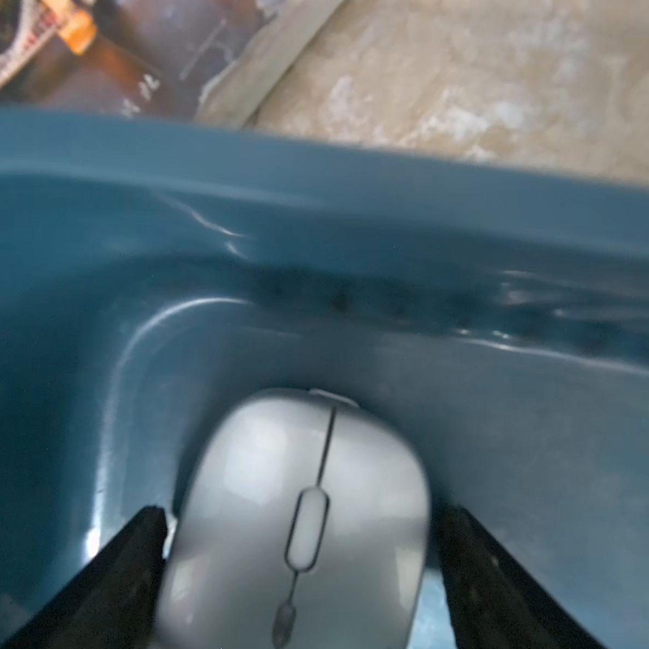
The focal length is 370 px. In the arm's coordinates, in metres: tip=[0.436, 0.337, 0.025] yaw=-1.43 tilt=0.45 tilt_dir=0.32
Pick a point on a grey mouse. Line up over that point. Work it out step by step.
Grey mouse: at (297, 509)
Where the gripper would land: (306, 532)
Offset right in the image ~ 0.000 m
Offset up in the image ~ 0.013 m
Image right, in the arm's axes = (cos(yaw), sin(yaw)) = (cos(-1.43), sin(-1.43)) = (0.140, -0.990)
Image up, in the arm's axes = (-sin(yaw), cos(yaw)) = (0.990, 0.140)
Move = offset right * image right + offset up * image up = 0.000 * (0.140, -0.990) + 0.013 * (0.990, 0.140) = (0.013, 0.002) m
Target = tip + move = (0.436, 0.337) + (0.013, 0.002) = (0.449, 0.339) m
Distance to move = sqrt(0.013**2 + 0.002**2) = 0.013 m
Lined up to begin with (within 0.02 m)? 0.013 < 0.02, so yes
